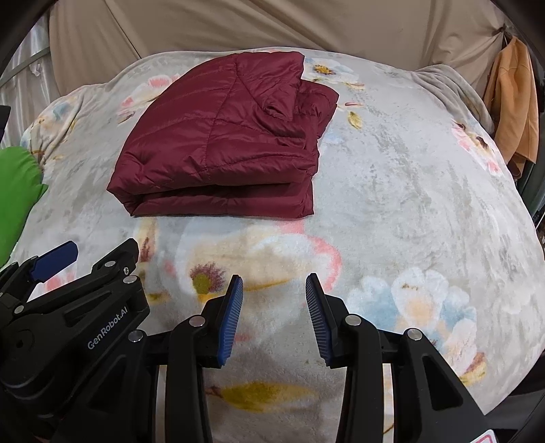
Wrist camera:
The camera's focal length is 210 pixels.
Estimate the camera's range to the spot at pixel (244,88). approximately 19.7 cm
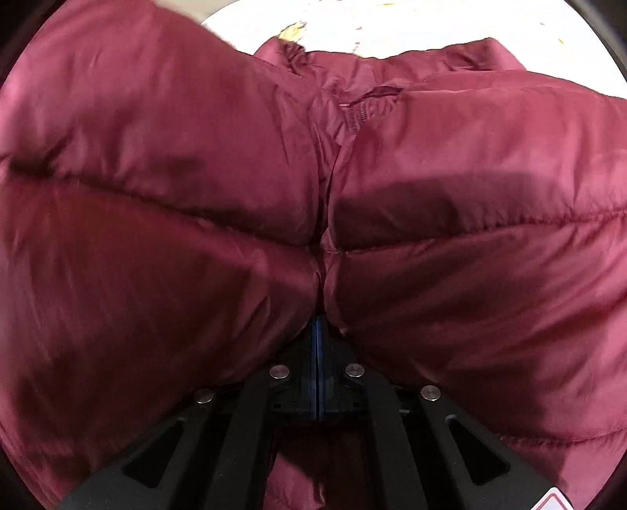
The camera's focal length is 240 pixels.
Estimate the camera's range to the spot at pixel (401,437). approximately 4.7 cm
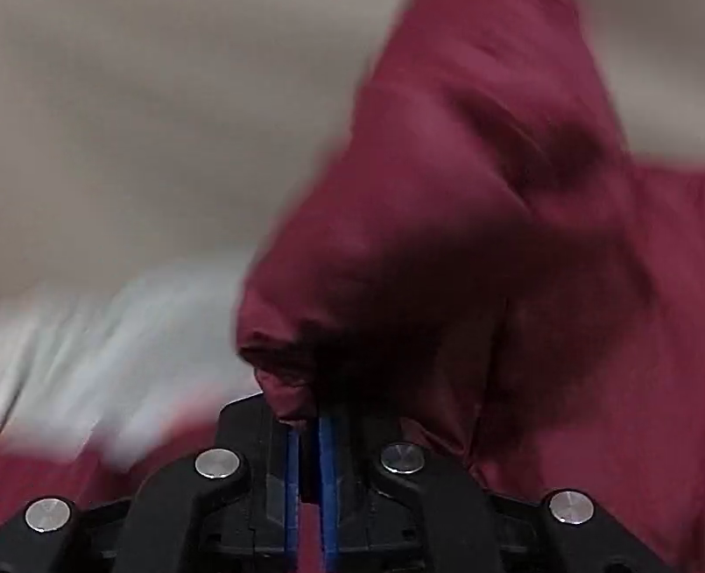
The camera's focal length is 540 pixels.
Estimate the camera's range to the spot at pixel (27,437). approximately 58.1 cm
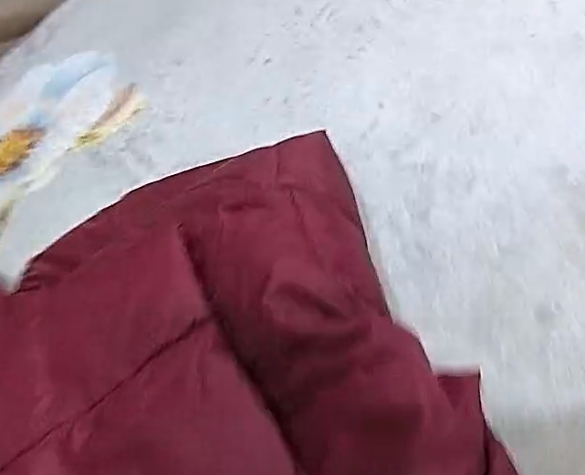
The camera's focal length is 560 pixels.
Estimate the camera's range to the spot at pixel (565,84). approximately 20.8 cm
